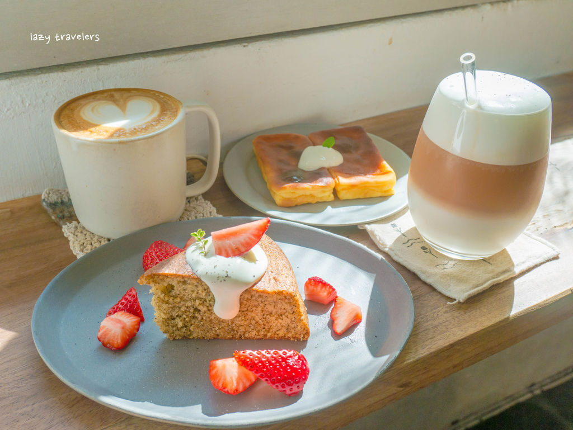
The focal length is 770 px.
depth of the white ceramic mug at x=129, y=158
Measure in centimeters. 49.4cm
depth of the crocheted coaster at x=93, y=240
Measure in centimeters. 53.3cm
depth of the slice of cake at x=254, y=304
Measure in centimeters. 48.0cm
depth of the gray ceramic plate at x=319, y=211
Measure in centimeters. 56.7cm
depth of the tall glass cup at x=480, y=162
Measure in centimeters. 46.6cm
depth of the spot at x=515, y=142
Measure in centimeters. 45.8cm
